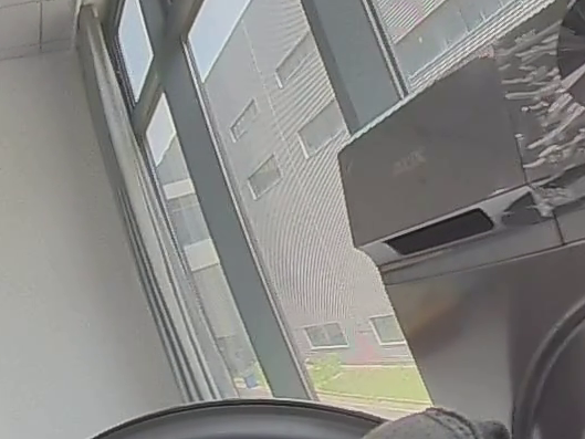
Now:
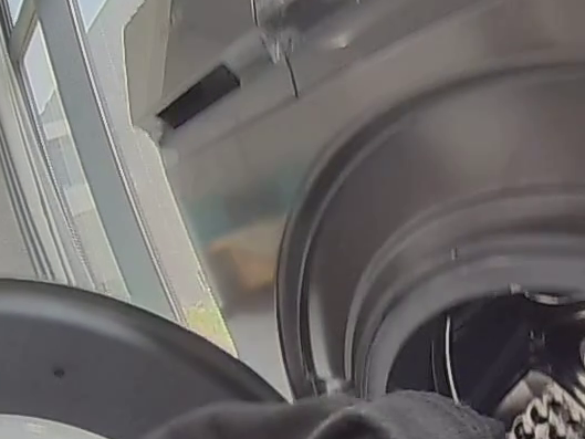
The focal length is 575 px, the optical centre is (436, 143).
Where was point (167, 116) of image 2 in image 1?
[398, 243]
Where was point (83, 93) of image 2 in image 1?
[207, 157]
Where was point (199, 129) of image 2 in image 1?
[439, 259]
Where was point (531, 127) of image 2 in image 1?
out of view
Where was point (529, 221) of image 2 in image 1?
out of view
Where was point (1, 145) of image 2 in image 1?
[126, 213]
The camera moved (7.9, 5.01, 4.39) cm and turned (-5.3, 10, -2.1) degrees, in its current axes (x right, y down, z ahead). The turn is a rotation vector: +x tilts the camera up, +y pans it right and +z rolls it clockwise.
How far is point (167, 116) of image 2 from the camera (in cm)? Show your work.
In image 1: (398, 243)
Lens distortion: too large to triangulate
Estimated depth ~ 37.5 cm
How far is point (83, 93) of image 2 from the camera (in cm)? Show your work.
In image 1: (207, 157)
Lens distortion: too large to triangulate
Estimated depth ~ 225.0 cm
